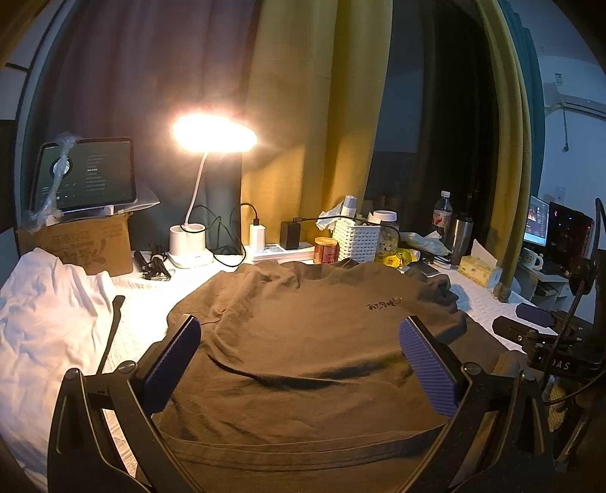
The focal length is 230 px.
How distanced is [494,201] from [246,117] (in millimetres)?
859

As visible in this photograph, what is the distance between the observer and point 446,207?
2.152 ft

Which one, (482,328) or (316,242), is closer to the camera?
(482,328)

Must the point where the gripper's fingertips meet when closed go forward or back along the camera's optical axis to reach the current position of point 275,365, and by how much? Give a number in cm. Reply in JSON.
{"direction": "forward", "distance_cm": 14.1}

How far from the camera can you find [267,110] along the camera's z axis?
46.6 cm

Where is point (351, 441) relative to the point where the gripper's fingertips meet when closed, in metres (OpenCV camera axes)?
(0.051, 0.156, 0.039)

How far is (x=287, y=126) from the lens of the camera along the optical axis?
1.606 ft

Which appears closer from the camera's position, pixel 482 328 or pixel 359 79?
pixel 482 328

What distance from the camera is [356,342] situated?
327 mm

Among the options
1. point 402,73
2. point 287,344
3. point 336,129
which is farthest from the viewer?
point 402,73

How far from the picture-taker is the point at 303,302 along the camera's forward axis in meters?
0.419

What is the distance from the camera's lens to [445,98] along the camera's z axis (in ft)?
2.624

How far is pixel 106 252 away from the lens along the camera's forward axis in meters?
0.339

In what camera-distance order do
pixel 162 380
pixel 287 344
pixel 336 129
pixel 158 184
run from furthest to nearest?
pixel 336 129
pixel 158 184
pixel 287 344
pixel 162 380

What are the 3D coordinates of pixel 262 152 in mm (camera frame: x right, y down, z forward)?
(-91, -234, 511)

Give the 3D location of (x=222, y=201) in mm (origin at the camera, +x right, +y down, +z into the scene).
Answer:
(-195, -121, 544)

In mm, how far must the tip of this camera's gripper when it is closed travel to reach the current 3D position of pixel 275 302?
286

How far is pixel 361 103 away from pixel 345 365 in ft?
1.904

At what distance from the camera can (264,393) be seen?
0.229 meters

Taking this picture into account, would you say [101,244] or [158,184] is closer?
[101,244]

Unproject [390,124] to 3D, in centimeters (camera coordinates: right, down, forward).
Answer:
(40.6, -57.2, 88.6)

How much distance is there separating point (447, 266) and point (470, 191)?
546 millimetres

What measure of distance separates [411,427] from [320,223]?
0.513 m

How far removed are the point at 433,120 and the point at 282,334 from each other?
1.177m

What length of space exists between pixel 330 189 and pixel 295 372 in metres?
0.491

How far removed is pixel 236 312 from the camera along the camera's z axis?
341 millimetres

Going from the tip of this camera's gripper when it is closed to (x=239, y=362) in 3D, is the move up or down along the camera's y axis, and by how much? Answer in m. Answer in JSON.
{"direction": "down", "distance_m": 0.108}
